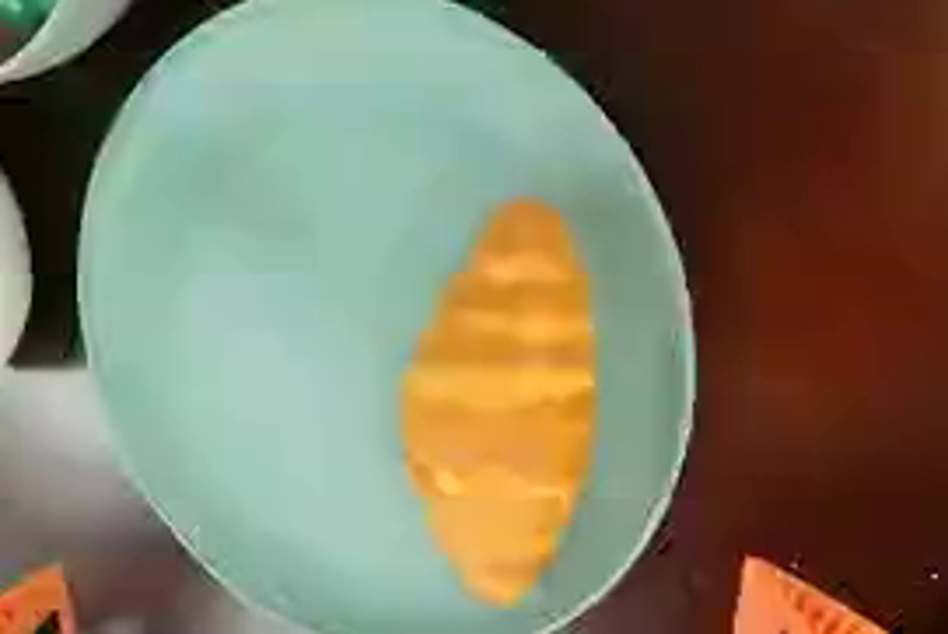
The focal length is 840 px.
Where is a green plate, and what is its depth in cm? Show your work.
Pixel: (295, 176)
Endpoints: (145, 78), (627, 561)
Size in pixels = √((627 − 145)² + (561 − 78)²) = 682 px
True size ≈ 25.1 cm
Distance = focal length × true size / size in pixels = 840 × 25.1 / 682 = 30.9 cm
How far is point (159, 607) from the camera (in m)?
0.426
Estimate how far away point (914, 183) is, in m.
0.235
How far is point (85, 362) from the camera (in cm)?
39.5
